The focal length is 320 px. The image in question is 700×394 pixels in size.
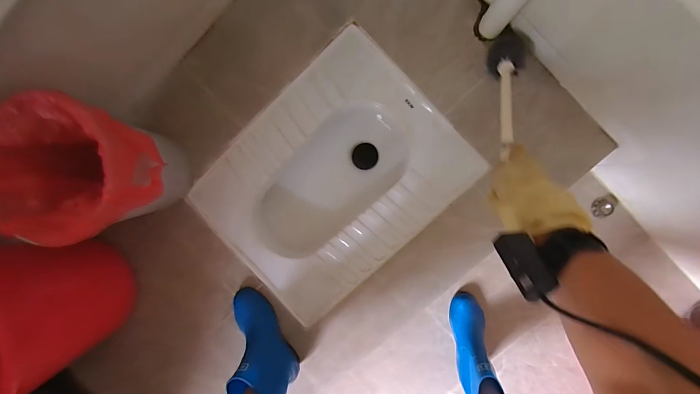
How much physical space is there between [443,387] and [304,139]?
2.627 ft

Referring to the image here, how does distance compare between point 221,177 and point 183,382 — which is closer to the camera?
point 221,177

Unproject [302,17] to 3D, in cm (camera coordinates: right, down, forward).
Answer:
(-10.9, -41.1, 72.3)

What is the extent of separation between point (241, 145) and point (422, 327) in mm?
707

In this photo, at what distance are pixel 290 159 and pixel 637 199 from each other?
2.809 ft

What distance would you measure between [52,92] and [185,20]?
1.030ft

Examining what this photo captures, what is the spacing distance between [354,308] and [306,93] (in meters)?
0.505

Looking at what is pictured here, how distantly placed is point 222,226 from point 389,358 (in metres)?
0.606

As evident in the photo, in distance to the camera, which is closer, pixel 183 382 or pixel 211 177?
pixel 211 177

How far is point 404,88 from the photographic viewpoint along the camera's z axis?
71.3cm

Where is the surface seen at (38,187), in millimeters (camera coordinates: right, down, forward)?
(-527, -17, 534)

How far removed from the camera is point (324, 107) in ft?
2.388

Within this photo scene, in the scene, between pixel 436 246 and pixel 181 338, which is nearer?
pixel 436 246

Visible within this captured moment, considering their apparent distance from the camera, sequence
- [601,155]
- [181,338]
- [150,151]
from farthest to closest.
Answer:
[181,338] > [601,155] > [150,151]

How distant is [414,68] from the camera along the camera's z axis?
720mm

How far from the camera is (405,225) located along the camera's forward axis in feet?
2.395

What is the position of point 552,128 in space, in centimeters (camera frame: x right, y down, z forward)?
(43.3, -14.7, 67.4)

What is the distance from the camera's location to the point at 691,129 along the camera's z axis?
0.509m

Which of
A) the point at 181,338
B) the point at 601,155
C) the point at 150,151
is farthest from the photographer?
the point at 181,338

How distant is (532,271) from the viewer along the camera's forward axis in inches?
12.34

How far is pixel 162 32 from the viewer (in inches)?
26.72

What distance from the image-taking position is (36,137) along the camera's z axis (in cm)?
54.7

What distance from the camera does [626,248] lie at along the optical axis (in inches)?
34.51
